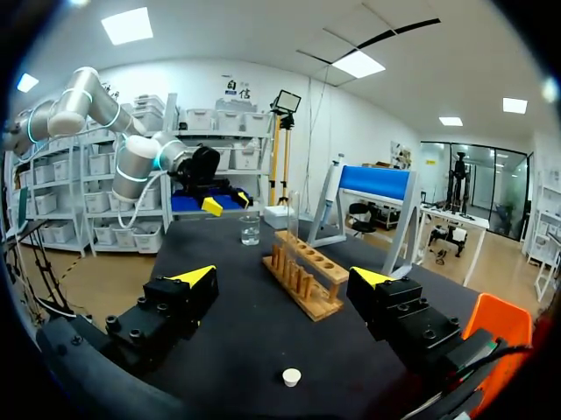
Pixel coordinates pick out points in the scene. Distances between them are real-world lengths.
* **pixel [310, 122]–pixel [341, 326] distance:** 3.0 metres.
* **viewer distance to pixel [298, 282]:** 0.3 metres.
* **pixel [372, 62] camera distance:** 1.8 metres.
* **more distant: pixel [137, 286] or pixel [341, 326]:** Pixel [137, 286].
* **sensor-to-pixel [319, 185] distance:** 3.1 metres.
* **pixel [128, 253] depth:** 1.6 metres.
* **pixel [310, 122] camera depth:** 2.8 metres.
